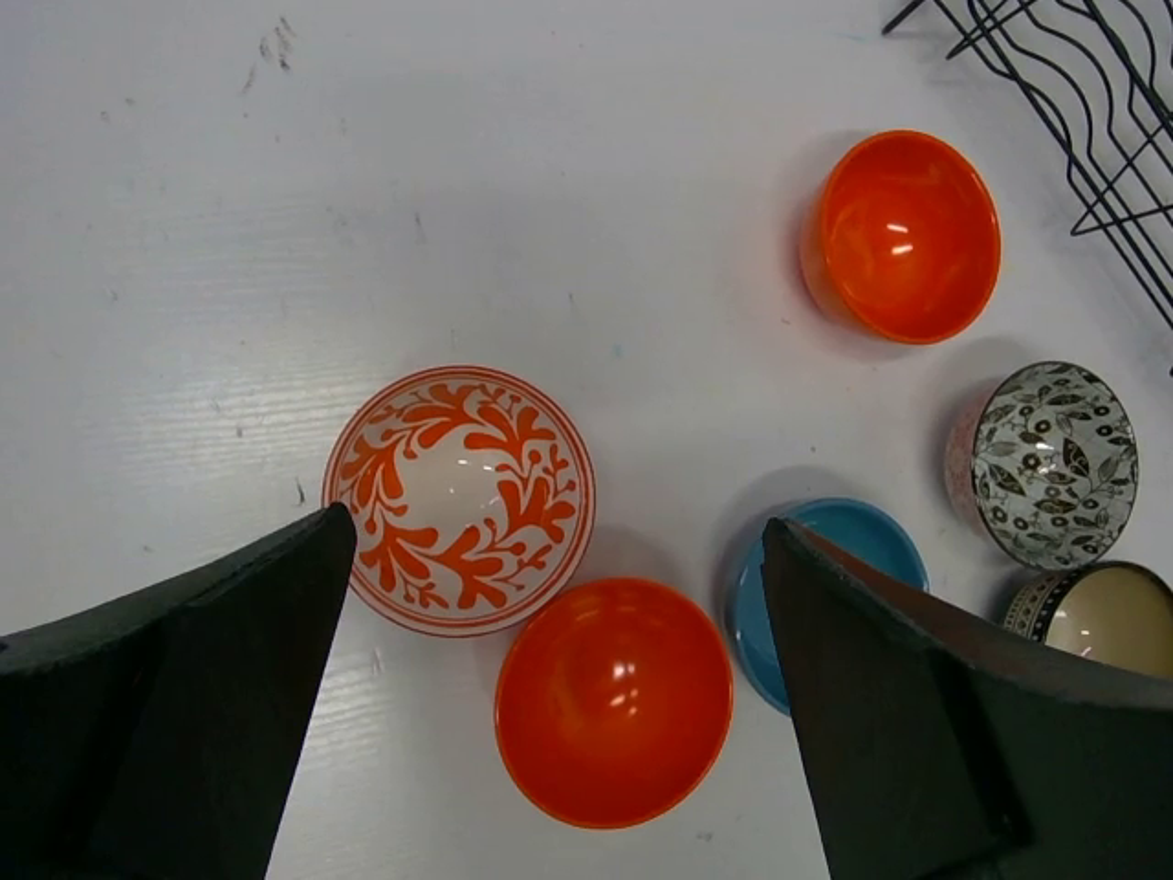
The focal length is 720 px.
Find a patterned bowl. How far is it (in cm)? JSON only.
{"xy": [462, 472], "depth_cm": 35.1}
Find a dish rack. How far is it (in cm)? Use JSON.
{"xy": [1089, 63], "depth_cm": 47.1}
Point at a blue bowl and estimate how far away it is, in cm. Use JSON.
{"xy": [849, 523], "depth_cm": 39.1}
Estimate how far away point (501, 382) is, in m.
0.311
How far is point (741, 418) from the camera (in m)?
0.403
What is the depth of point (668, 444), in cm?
39.1
